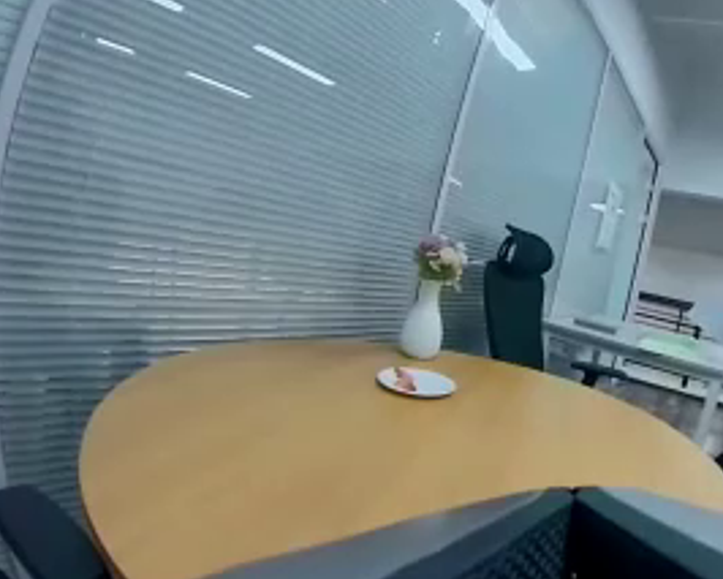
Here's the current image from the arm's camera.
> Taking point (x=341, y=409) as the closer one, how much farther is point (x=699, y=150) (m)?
2.16
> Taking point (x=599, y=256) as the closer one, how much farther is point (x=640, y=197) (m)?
0.40
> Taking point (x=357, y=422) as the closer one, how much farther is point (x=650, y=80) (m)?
1.74
